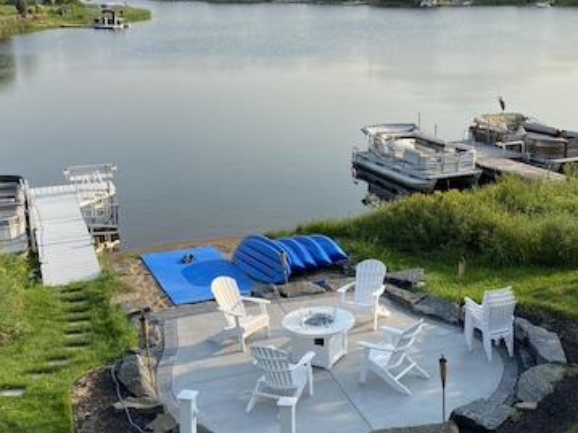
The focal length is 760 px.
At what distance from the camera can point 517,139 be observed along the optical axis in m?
30.2

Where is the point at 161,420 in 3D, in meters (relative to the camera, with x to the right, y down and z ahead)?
(-1.31, 2.13, 8.17)

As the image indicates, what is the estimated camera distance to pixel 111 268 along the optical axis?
16.2 metres

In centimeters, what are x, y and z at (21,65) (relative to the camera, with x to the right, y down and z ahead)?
(-2038, -1164, 6054)

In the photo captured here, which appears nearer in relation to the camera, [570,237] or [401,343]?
[401,343]

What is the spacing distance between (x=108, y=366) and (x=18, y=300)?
3354 mm

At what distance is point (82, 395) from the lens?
9120mm

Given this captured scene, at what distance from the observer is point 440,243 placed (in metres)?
15.5

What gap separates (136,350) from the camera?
33.8 ft

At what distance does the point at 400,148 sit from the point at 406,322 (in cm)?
1751

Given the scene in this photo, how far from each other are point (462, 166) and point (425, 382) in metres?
18.9

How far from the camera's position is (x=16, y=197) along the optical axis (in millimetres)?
20756

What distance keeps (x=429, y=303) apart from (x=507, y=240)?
356 cm

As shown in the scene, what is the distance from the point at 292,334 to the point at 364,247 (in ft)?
20.8

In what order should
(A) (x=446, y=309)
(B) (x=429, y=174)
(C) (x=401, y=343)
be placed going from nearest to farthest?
(C) (x=401, y=343), (A) (x=446, y=309), (B) (x=429, y=174)

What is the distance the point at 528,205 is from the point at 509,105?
28.1 metres

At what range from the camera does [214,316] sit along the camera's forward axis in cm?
1184

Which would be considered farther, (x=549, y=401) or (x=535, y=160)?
(x=535, y=160)

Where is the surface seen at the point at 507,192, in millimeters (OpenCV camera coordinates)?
(5135, -564, 17491)

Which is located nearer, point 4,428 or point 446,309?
point 4,428

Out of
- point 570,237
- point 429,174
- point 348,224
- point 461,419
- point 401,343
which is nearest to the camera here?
point 461,419

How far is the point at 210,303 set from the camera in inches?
510

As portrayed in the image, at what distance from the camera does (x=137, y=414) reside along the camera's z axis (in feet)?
27.9
